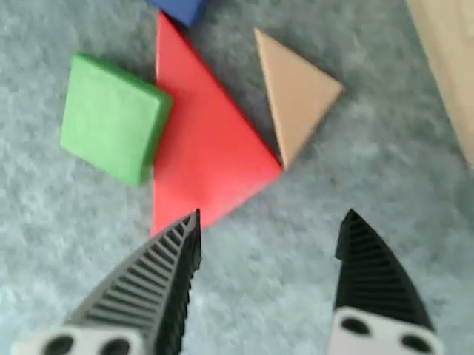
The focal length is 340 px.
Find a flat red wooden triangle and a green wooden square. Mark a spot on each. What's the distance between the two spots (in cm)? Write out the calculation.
Flat red wooden triangle: pixel (201, 163), depth ≈ 14.9 cm
Green wooden square: pixel (112, 119), depth ≈ 13.7 cm
Gap across the image ≈ 3.9 cm
Depth gap = 14.9 − 13.7 = 1.2 cm
Straight-line distance = √(gap across the image² + depth gap²) = √(3.9² + 1.2²) = 4.1 cm
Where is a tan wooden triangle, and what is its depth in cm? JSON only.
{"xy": [296, 89], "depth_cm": 12.7}
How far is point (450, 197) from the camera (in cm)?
14.2
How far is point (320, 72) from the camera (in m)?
0.124
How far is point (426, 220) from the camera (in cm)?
14.6
